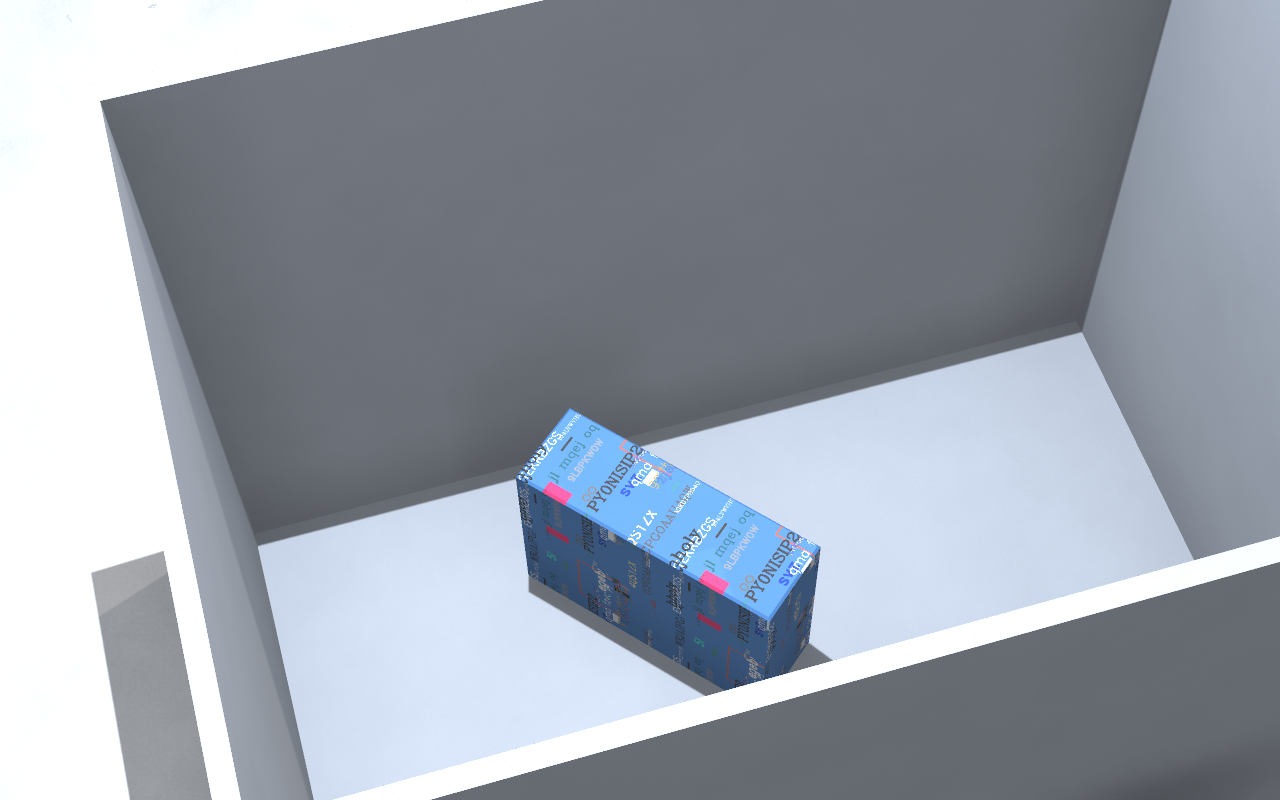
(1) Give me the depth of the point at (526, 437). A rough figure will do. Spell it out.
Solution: Sixty-eight centimetres
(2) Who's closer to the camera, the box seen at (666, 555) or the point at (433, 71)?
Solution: The point at (433, 71)
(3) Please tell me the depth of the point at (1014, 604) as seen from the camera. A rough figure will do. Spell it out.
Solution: Sixty-six centimetres
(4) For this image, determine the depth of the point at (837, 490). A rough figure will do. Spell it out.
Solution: Sixty-nine centimetres
